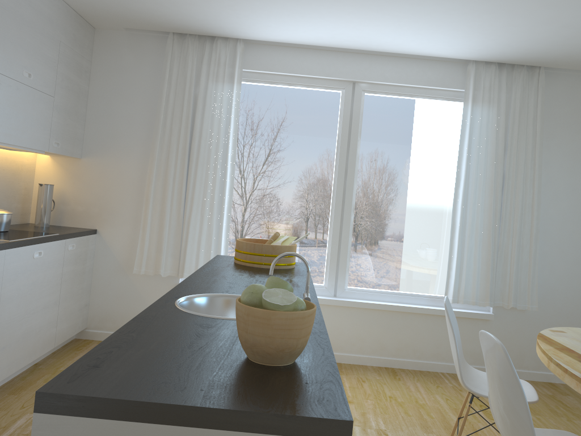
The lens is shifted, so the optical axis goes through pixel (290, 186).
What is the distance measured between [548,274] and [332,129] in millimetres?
2265

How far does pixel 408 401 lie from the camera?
3.60m

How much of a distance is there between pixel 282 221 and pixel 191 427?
3530mm

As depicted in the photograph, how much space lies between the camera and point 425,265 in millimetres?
4461

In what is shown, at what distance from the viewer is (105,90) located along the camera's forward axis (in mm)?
4405

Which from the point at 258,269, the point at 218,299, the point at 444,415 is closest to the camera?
the point at 218,299

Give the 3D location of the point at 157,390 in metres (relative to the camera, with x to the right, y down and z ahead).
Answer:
(-0.26, 0.41, 1.00)

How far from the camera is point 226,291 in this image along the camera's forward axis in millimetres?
2096

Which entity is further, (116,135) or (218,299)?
(116,135)

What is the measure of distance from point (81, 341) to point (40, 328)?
2.74 feet

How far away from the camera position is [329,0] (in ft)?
11.0

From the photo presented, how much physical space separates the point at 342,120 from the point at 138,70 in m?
1.85

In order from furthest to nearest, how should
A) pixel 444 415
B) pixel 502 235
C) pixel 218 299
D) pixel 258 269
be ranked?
pixel 502 235, pixel 444 415, pixel 258 269, pixel 218 299

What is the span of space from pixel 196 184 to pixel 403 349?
2.28 m

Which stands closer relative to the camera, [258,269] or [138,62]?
[258,269]

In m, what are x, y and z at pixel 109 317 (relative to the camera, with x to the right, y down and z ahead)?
(-1.56, 1.13, 4.35)

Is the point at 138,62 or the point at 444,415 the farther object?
the point at 138,62

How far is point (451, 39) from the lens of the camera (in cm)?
387

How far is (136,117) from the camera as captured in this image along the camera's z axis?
4400mm

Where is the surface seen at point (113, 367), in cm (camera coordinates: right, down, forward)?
(-39, 40, 111)

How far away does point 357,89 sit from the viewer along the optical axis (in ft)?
14.7

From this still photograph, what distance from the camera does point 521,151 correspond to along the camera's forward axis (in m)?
4.33

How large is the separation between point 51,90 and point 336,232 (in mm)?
2553
